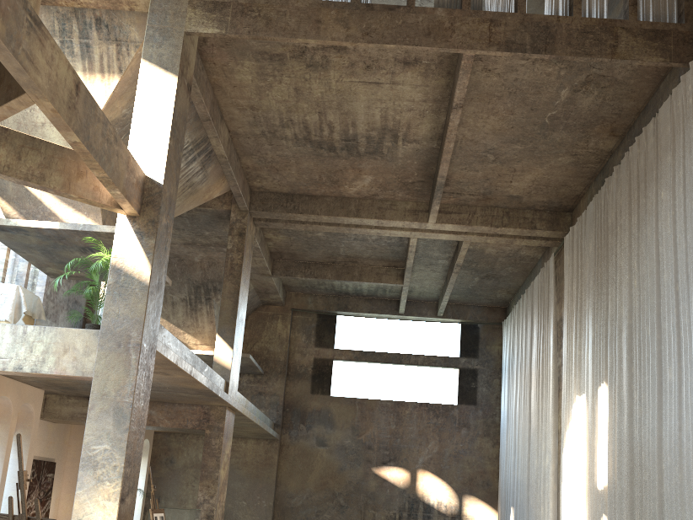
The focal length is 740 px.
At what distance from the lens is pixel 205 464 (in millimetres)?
17020

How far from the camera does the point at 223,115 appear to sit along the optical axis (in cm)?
1568

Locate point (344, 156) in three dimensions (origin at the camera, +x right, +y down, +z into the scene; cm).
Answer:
(-4, -229, 1694)

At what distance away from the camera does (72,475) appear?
1910 centimetres

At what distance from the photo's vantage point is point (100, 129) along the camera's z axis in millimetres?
9564

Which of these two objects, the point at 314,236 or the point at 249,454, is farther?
the point at 249,454

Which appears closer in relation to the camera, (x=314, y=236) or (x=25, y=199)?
(x=25, y=199)

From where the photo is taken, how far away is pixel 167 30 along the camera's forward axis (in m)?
12.1

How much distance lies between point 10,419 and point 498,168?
38.9ft

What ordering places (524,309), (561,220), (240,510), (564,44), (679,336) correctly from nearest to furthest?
1. (679,336)
2. (564,44)
3. (561,220)
4. (524,309)
5. (240,510)

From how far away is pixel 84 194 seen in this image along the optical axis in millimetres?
10676

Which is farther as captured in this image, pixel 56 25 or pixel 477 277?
pixel 477 277

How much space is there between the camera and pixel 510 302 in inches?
1051

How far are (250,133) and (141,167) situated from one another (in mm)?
5192

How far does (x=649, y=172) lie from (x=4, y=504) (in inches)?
582

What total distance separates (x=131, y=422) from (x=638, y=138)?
32.8ft

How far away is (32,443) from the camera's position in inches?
651

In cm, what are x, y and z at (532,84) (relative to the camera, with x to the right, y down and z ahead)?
(335, -313, 1364)

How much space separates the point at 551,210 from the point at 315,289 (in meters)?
10.8

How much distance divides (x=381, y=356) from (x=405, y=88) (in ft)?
48.5

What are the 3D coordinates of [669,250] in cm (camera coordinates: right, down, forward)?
(504, -15, 1147)

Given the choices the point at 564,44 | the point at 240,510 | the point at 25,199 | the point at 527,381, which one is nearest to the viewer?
the point at 564,44

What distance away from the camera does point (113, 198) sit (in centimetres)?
1091
